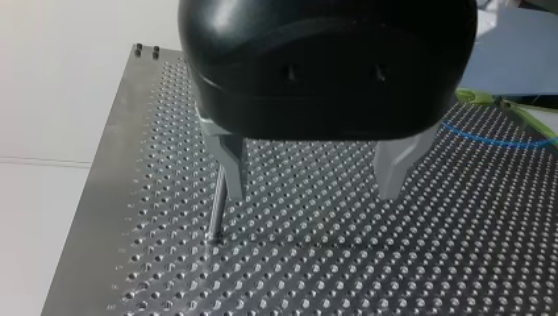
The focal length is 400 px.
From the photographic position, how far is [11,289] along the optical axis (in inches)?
39.46

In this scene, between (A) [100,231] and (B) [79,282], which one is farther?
(A) [100,231]

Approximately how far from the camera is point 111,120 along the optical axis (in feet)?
1.74

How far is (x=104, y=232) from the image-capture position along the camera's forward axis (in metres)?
0.38

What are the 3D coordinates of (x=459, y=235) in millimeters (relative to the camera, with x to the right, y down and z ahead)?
(218, 80, 496)

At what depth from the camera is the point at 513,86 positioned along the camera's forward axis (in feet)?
3.21

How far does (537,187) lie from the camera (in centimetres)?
63.7

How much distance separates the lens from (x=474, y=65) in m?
1.03

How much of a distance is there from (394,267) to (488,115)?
1.859 ft

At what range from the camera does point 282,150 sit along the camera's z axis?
56.2 cm

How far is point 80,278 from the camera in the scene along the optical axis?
0.34 metres

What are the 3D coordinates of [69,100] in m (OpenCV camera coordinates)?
(-0.673, -0.219, 1.260)

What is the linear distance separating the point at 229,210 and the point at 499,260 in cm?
32.2

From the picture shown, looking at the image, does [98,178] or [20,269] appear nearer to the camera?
[98,178]

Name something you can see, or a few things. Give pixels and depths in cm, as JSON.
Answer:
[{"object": "thin upright post", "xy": [216, 211], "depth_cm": 38.1}]

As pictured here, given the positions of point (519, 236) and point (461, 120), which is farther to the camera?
point (461, 120)

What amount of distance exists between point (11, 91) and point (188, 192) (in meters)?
1.08

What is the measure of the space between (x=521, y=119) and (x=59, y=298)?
2.982 feet
